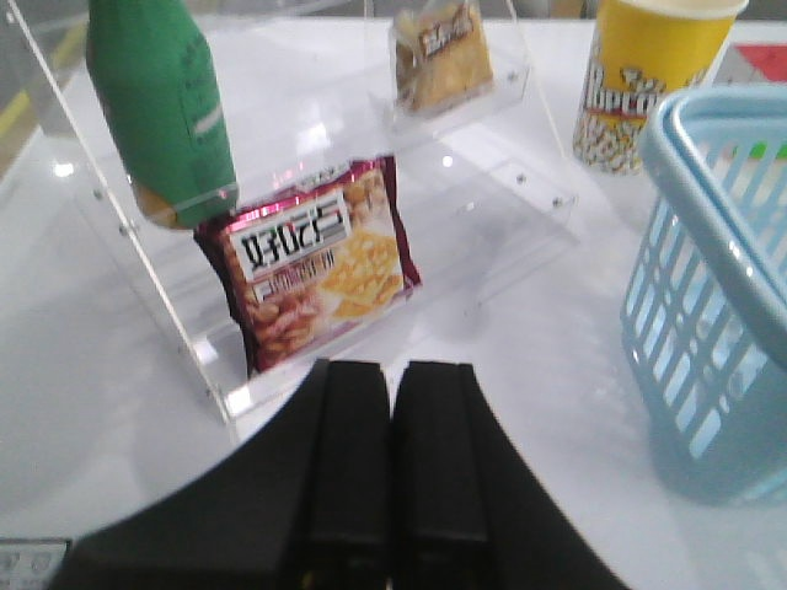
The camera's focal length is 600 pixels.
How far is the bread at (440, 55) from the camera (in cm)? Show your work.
Actual size: about 7.5 cm
Opposite edges: (395, 60), (489, 51)
Apparent size = sqrt((489 - 395)^2 + (60 - 51)^2) = 94 px
Distance = focal length * actual size / apparent size = 600 * 7.5 / 94 = 47.9 cm
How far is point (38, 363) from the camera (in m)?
0.436
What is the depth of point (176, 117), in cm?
33.3
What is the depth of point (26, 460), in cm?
38.5
